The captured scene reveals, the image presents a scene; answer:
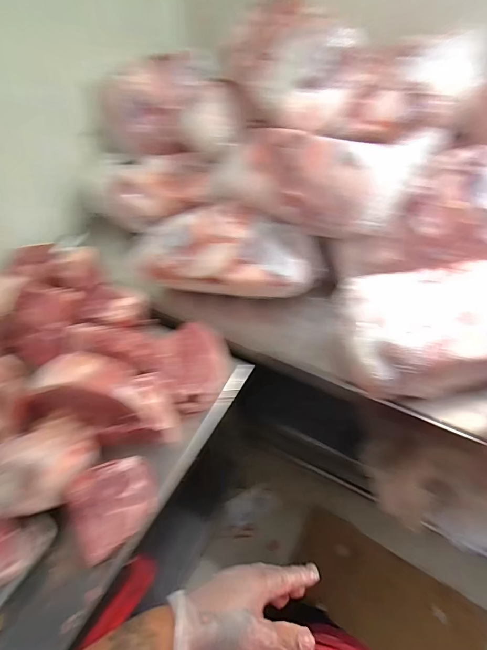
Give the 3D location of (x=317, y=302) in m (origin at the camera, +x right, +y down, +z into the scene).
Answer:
(0.147, -0.045, 0.715)

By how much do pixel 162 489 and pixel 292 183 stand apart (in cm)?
55.2

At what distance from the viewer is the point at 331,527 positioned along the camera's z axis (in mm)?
1247

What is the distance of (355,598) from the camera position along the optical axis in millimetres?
1137

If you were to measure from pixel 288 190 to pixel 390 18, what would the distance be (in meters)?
1.080

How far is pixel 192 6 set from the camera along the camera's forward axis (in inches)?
46.20

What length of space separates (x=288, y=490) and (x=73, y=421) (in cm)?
88.5

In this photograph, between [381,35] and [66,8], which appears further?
[381,35]

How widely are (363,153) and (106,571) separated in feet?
2.419

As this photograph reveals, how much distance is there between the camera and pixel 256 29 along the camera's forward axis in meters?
0.724

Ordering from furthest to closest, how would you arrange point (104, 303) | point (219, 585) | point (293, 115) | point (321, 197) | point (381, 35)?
point (381, 35) → point (104, 303) → point (293, 115) → point (321, 197) → point (219, 585)

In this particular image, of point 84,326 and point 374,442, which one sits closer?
point 84,326

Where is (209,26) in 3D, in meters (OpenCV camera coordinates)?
(-0.113, -0.994, 1.196)

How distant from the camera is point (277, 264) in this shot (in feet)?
2.199

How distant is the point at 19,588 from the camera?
49.4 centimetres

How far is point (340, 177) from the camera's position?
57.5cm

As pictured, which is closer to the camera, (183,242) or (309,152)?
(309,152)

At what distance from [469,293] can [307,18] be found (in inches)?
23.27

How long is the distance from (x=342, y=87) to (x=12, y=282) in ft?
2.420

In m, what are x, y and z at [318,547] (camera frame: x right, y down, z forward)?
(0.254, 0.758, 1.222)

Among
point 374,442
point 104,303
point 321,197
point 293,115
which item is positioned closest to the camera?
point 321,197

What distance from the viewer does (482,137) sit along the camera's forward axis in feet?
2.288

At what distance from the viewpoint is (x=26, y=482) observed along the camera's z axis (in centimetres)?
50.9
